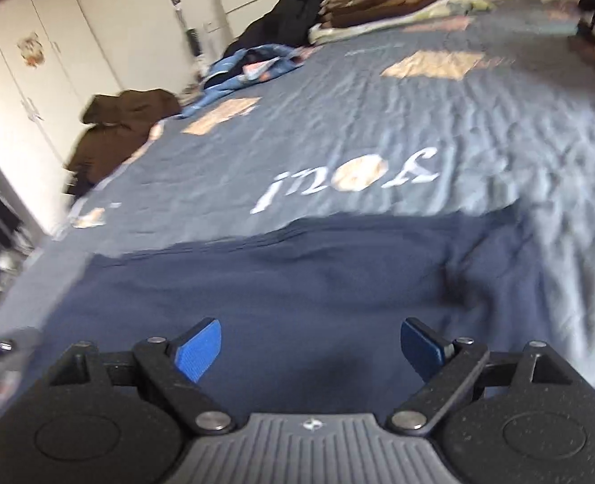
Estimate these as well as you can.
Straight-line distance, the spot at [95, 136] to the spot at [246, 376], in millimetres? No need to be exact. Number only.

1395

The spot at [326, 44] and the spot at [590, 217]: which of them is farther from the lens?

spot at [326, 44]

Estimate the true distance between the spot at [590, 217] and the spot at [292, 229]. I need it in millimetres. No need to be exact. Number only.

259

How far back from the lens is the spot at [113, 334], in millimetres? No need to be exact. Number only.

291

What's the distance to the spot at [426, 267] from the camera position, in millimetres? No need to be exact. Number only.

219

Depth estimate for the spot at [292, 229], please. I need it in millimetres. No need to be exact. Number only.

293

